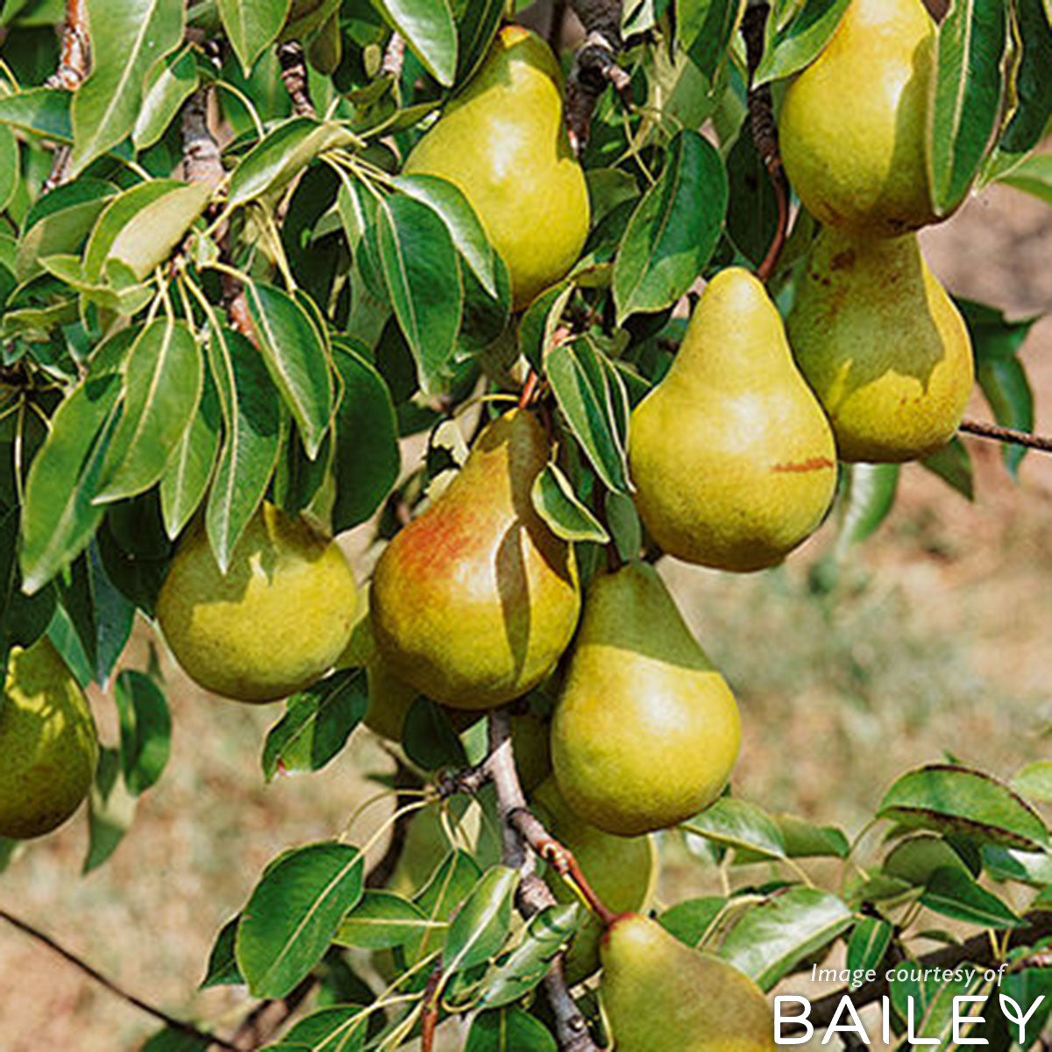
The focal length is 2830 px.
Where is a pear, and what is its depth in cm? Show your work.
Pixel: (732, 437)
Opposite edges: (730, 568), (735, 267)
Size in pixels = sqrt((735 - 730)^2 + (568 - 267)^2) = 301 px
True size ≈ 9.5 cm
Distance = focal length * true size / size in pixels = 2830 * 9.5 / 301 = 89.3 cm
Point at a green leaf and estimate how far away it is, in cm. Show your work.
Pixel: (241, 441)
Opposite edges: (224, 569), (245, 337)
Size in pixels = sqrt((245 - 224)^2 + (569 - 337)^2) = 233 px
True size ≈ 6.9 cm
Distance = focal length * true size / size in pixels = 2830 * 6.9 / 233 = 83.8 cm
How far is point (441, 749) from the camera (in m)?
0.992
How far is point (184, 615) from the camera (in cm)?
89.4
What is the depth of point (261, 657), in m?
0.896
